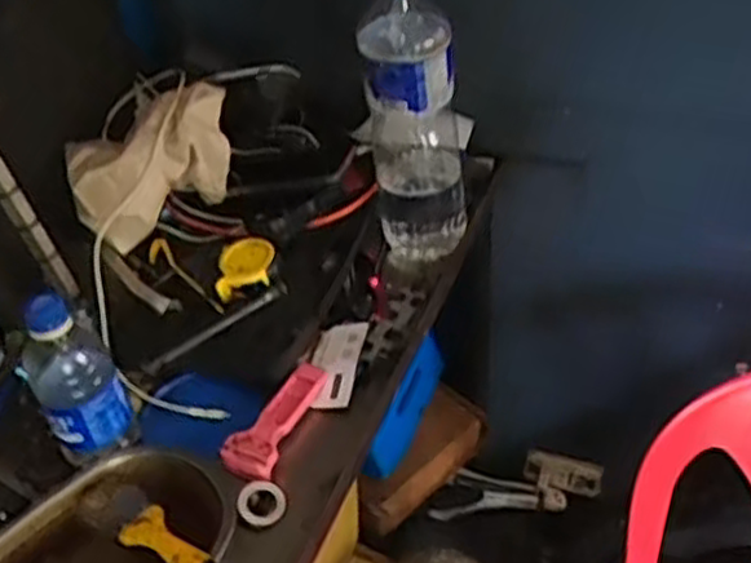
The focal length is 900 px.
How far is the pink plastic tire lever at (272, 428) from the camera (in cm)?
77.7
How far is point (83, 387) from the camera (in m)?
0.689
